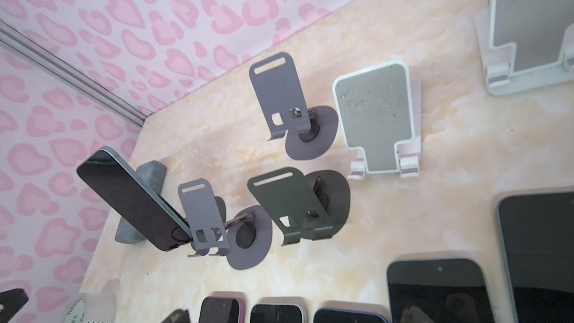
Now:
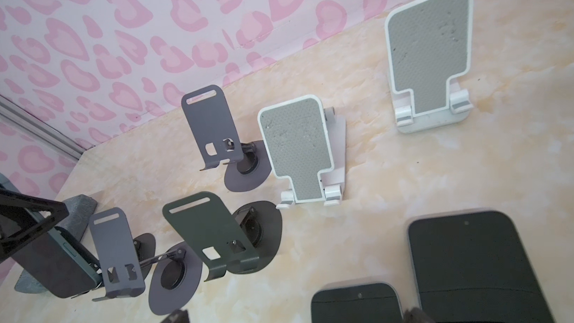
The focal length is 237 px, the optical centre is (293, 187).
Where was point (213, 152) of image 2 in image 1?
[280, 122]
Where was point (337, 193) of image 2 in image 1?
[414, 165]
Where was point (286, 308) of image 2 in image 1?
[359, 273]
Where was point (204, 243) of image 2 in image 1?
[281, 212]
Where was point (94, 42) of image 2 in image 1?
[149, 8]
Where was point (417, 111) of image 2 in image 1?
[517, 68]
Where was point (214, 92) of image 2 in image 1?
[284, 59]
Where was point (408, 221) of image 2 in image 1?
[497, 196]
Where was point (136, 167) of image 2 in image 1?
[197, 134]
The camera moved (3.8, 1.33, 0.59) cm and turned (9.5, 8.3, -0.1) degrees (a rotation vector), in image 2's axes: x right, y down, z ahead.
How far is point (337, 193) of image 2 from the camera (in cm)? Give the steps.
Match in image 1: (414, 165)
Lens distortion: small
With the camera's turn undone = (414, 165) rotated by (-9.5, -8.3, 0.1) degrees = (373, 205)
Disparity in x = 373 - 337 = 36 px
Pixels from centre = 373 - 293 = 80 px
Depth = (focal length * move right - pixels from centre * move ahead) / disparity = (237 * 3.8 - 80 * 0.59) / 36 = (900.6 - 47.2) / 36 = 853.4 / 36 = 23.7 cm
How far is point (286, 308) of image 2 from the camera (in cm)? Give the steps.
Match in image 1: (359, 273)
Lens distortion: small, but non-square pixels can throw off triangulation
Depth by eye: about 21.9 cm
